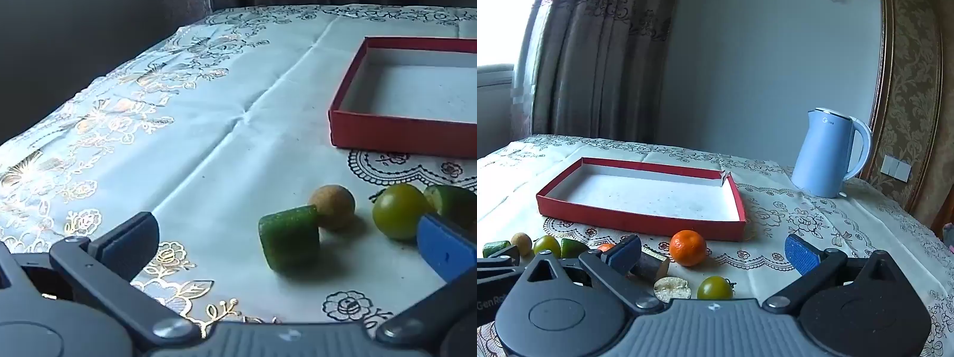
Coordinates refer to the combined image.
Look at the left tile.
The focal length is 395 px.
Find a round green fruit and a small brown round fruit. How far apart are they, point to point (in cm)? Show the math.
Round green fruit: pixel (400, 210), depth: about 21.9 cm
Small brown round fruit: pixel (334, 206), depth: about 23.7 cm
Gap across the image: about 3.7 cm
Depth gap = 23.7 - 21.9 = 1.8 cm
Straight-line distance = sqrt(gap across the image^2 + depth gap^2) = sqrt(3.7^2 + 1.8^2) = 4.1 cm
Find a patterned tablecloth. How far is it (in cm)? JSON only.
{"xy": [194, 128], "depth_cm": 37.9}
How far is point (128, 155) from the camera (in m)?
0.35
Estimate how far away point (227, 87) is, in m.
0.45
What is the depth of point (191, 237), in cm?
24.9
